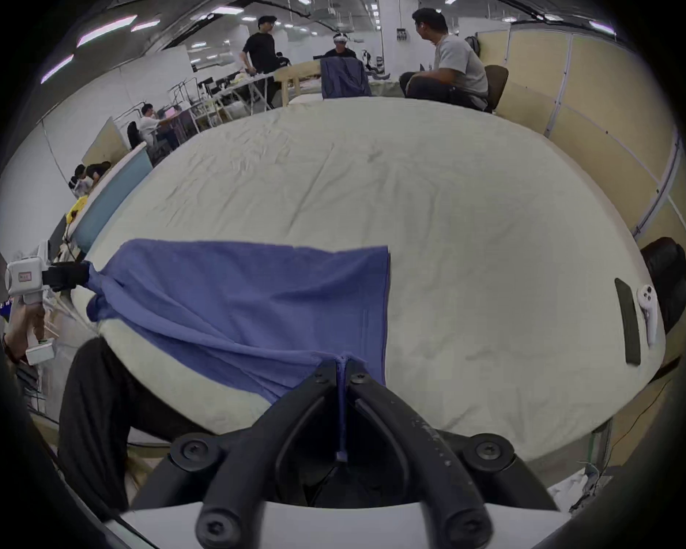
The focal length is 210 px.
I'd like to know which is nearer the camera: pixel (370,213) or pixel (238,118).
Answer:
In the comparison between pixel (370,213) and pixel (238,118), the closer to the camera is pixel (370,213).
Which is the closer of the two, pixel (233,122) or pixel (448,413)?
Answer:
Checking pixel (233,122) against pixel (448,413), the one with less depth is pixel (448,413).
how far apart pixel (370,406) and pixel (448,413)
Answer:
The 3D distance between pixel (370,406) and pixel (448,413) comes to 11.6 centimeters.
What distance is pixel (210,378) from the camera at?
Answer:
In camera coordinates, pixel (210,378) has a depth of 16.4 centimeters.
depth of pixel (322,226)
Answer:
The estimated depth of pixel (322,226) from the camera is 25.3 centimeters.
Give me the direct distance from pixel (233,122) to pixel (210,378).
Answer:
In the real scene, pixel (233,122) and pixel (210,378) are separated by 119.6 centimeters, point to point.
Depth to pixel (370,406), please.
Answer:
From the lens, pixel (370,406) is about 6.6 centimeters away.
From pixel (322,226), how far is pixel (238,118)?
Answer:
Measured in 3D, the distance from pixel (322,226) to pixel (238,118) is 500.8 centimeters.
